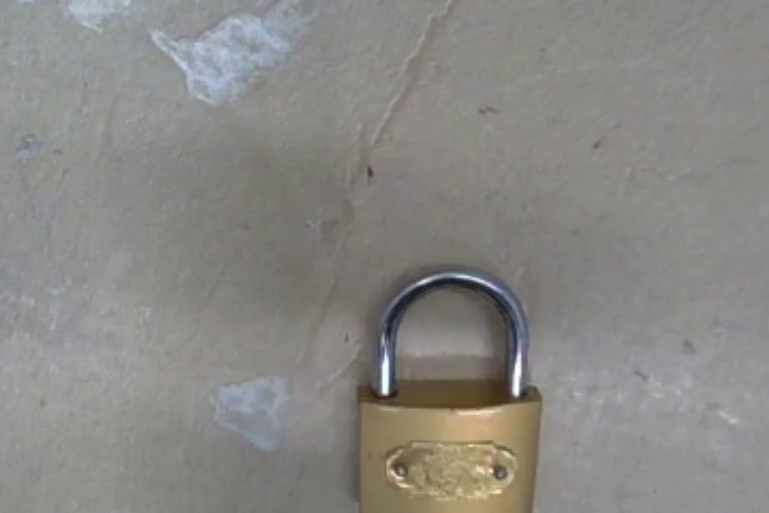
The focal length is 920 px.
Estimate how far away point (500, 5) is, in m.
0.160
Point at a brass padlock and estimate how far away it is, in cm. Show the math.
Position in the image: (449, 430)
Opposite edges: (359, 402), (539, 402)
Size in pixels = 539 - 359 = 180 px
Real size: about 3.6 cm
Depth = focal length * real size / size in pixels = 920 * 3.6 / 180 = 18.4 cm
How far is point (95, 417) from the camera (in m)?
0.191
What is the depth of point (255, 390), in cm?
19.0
